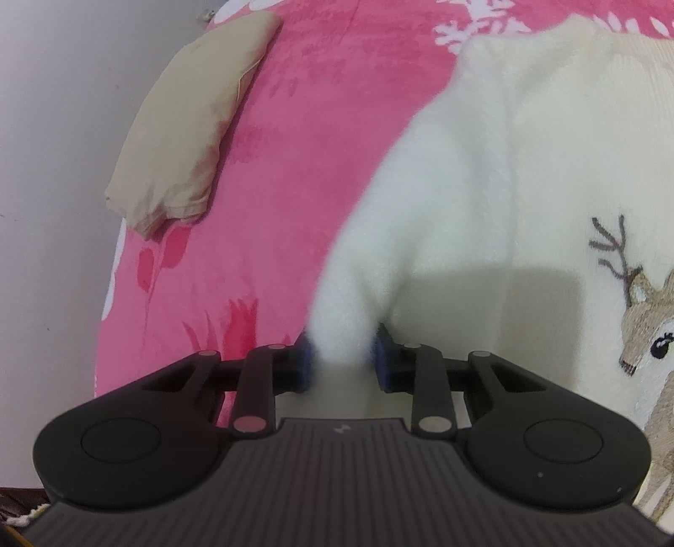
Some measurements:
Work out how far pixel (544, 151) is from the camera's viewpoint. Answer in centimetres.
Somewhere near 12.9 centimetres.
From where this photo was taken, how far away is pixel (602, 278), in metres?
Its depth is about 0.112 metres.
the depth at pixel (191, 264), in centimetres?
About 27.4 centimetres.
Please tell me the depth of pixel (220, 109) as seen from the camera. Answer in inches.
The depth is 10.3 inches.
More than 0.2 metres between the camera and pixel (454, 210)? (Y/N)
N.
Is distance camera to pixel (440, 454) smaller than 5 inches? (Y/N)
Y.
